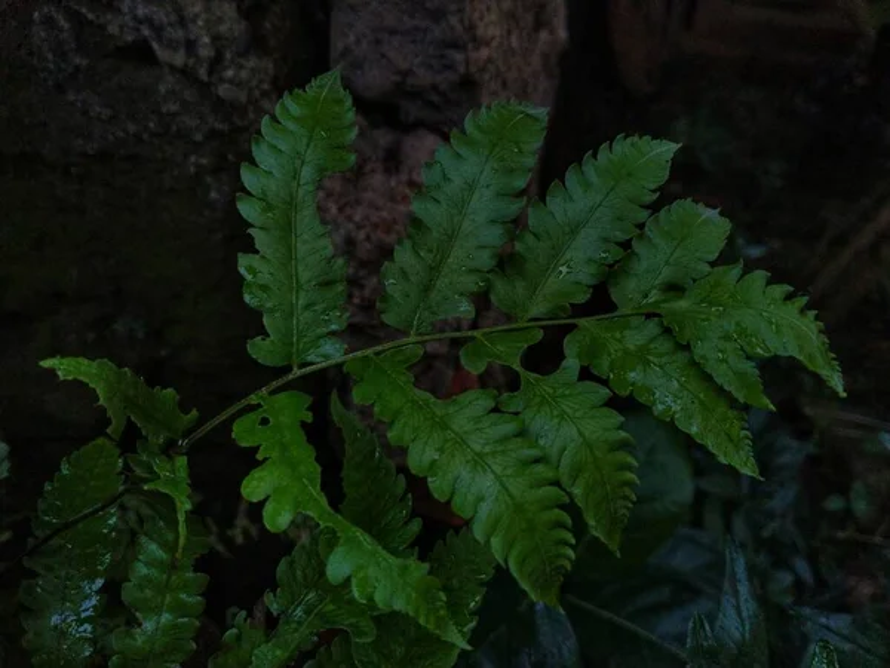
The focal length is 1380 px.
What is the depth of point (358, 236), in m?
0.415
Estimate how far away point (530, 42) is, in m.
0.420
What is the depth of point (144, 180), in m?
0.402
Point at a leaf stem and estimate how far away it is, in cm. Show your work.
Location: (378, 351)
Edge pixels: (174, 449), (645, 310)
Span in pixels = sqrt((645 - 174)^2 + (449 - 310)^2) = 491 px
Physical span ≈ 12.1 cm
Depth = focal length * physical span / span in pixels = 1380 * 12.1 / 491 = 34.0 cm
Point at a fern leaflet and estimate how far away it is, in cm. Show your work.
Location: (297, 226)
Edge pixels: (288, 362), (318, 77)
Span in pixels = sqrt((318 - 288)^2 + (362 - 77)^2) = 287 px
Physical span ≈ 7.0 cm
Depth = focal length * physical span / span in pixels = 1380 * 7.0 / 287 = 33.7 cm
